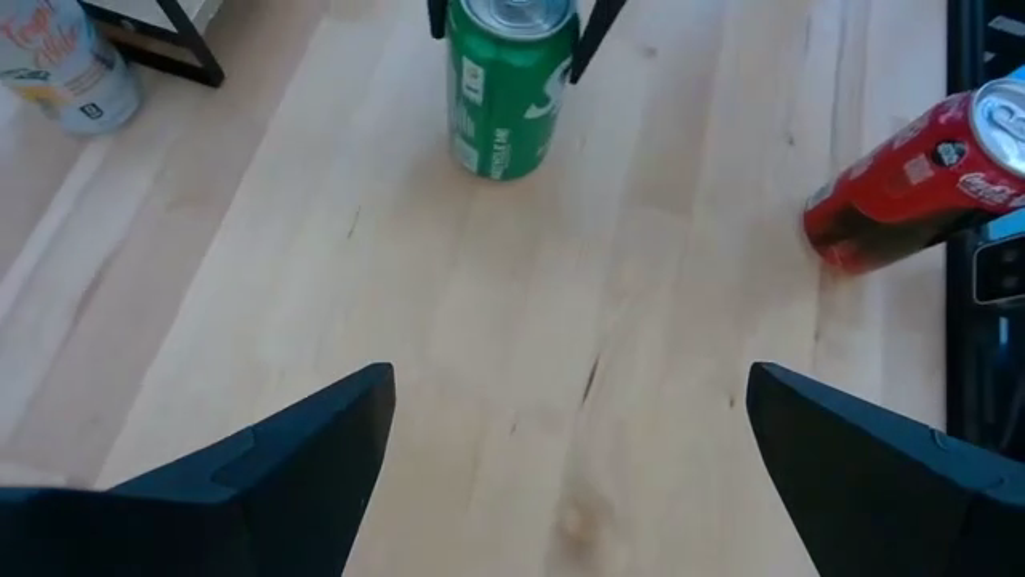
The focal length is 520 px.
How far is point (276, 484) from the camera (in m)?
0.065
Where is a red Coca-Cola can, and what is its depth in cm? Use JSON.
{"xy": [937, 181], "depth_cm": 25.6}
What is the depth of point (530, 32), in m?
0.230
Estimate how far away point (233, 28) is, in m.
0.347
